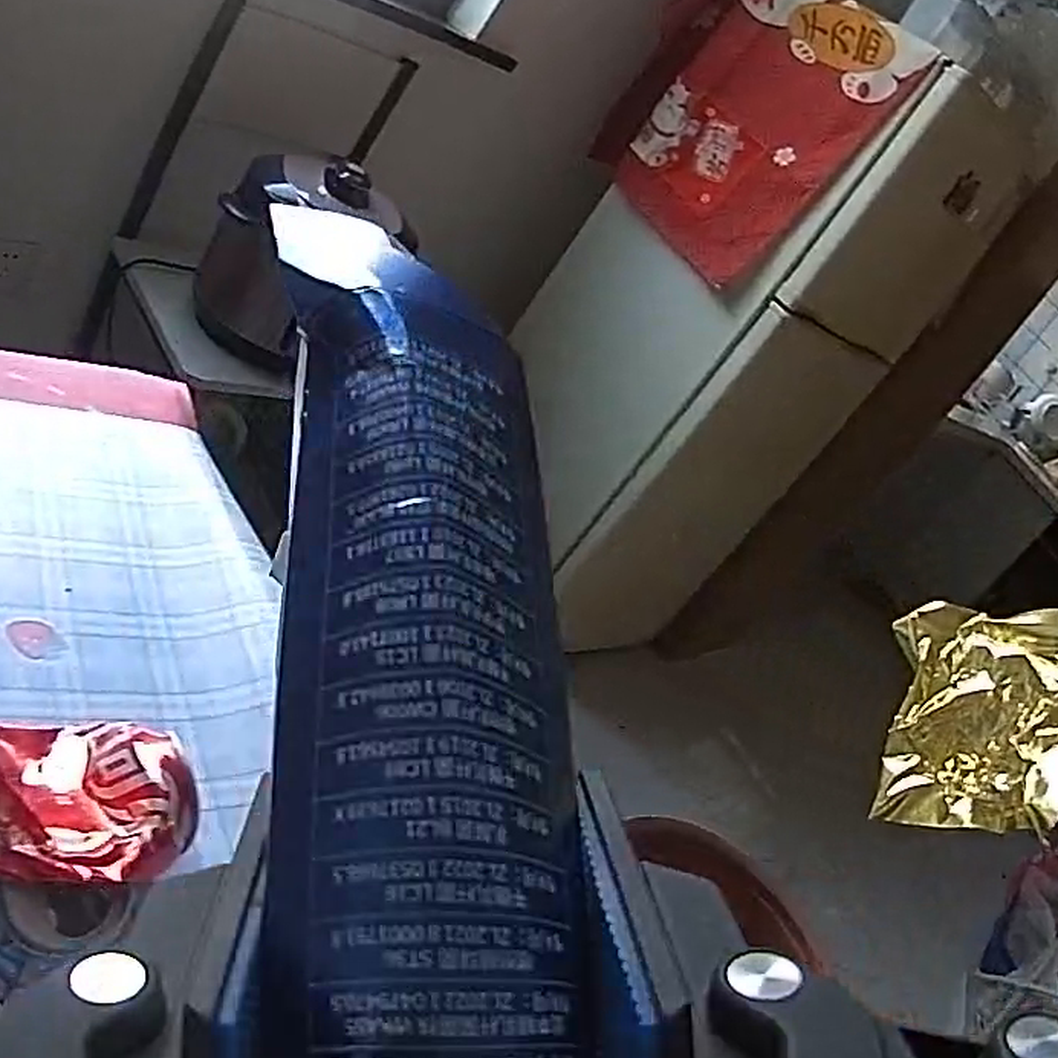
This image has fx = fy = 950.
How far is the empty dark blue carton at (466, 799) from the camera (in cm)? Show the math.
Actual size ≈ 3.4 cm
Edge pixels: (275, 795), (579, 802)
Size in pixels = √((579 - 275)² + (802 - 795)²) = 304 px
Depth = focal length × actual size / size in pixels = 950 × 3.4 / 304 = 10.6 cm
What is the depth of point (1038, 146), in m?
1.429
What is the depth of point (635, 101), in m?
1.593
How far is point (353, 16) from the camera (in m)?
1.314
